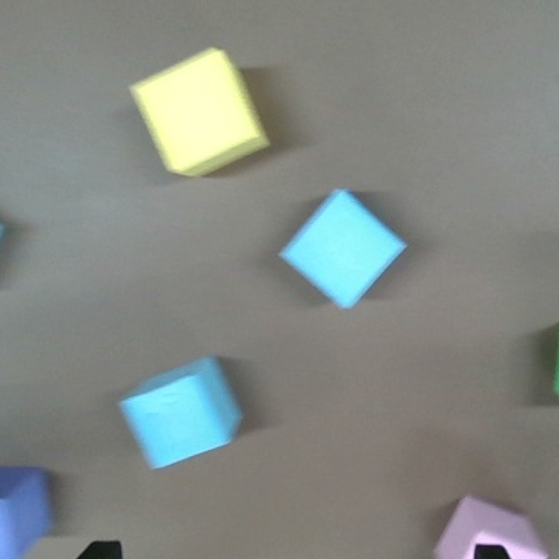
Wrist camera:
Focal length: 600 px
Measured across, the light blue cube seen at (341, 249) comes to 6.2 centimeters.
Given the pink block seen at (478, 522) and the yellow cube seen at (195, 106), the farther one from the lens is the pink block.
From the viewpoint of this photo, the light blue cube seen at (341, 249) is 41.5 centimeters away.
